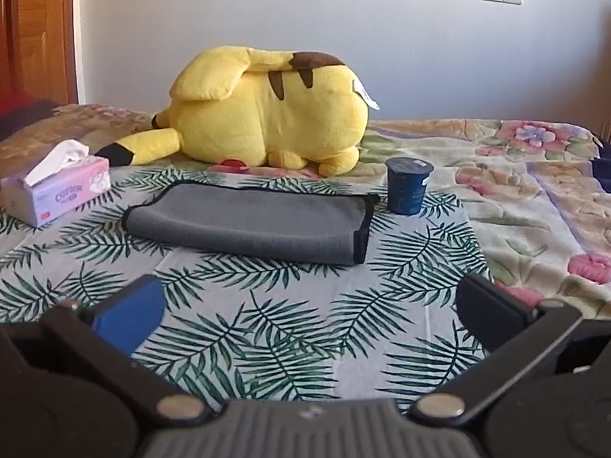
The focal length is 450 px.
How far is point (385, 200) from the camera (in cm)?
64.2
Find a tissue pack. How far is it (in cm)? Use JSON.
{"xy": [39, 203], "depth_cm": 49.8}
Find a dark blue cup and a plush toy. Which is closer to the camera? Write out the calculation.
Dark blue cup: pixel (408, 173), depth ~ 57.4 cm
Plush toy: pixel (279, 109), depth ~ 79.2 cm
Depths: 57.4 < 79.2
Closer: dark blue cup
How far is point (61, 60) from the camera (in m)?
1.759
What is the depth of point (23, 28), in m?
1.473
